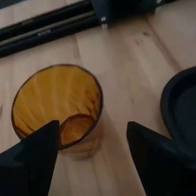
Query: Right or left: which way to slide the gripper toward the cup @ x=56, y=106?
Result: left
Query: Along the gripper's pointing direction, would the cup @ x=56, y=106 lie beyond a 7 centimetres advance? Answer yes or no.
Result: Yes.
